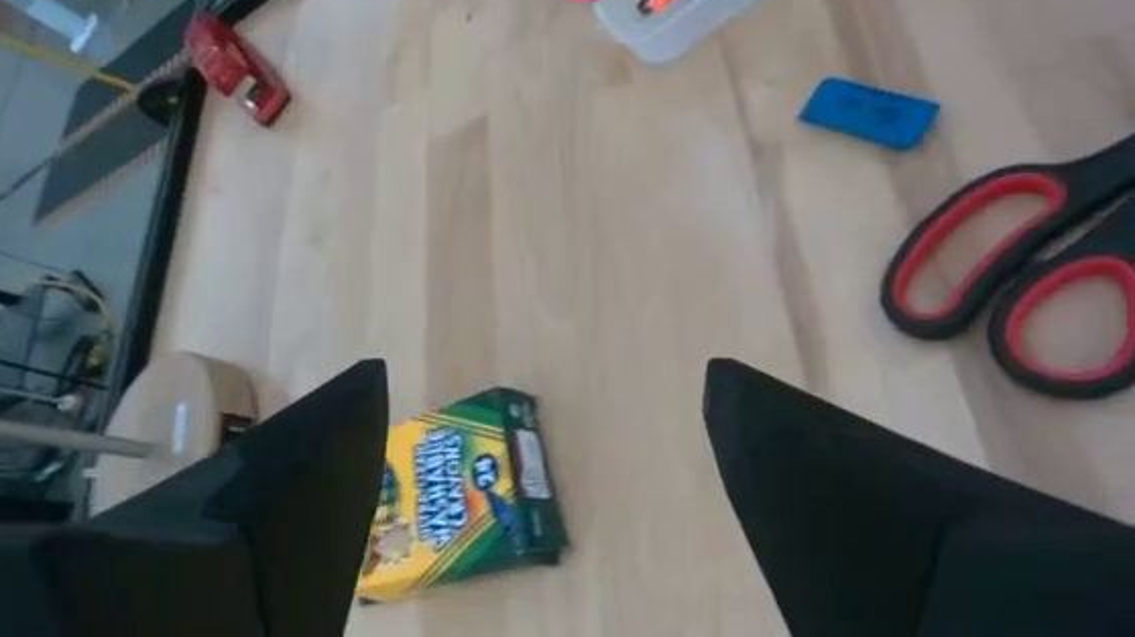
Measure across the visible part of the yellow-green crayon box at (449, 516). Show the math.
True span: about 7.4 cm
Endpoints: (426, 413), (464, 578)
Span in pixels = sqrt((464 - 426)^2 + (578 - 413)^2) = 169 px
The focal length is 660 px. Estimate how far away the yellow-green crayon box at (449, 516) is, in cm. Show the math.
Depth = focal length * true span / span in pixels = 660 * 7.4 / 169 = 28.9 cm
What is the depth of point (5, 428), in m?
0.365
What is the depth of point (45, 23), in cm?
405.5
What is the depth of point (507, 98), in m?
0.399
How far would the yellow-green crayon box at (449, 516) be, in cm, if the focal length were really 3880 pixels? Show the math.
Depth = focal length * true span / span in pixels = 3880 * 7.4 / 169 = 169.9 cm
